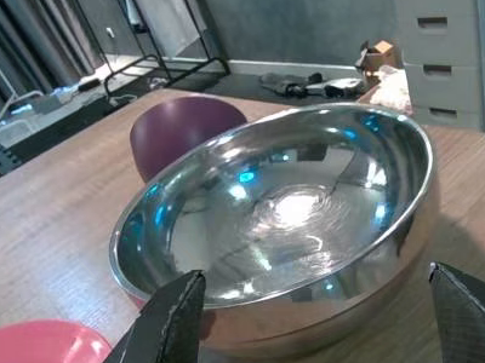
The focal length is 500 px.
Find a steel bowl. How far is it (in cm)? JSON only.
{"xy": [303, 208], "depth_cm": 27.5}
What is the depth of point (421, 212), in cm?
20.5
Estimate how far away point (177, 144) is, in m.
0.341
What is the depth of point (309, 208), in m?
0.274
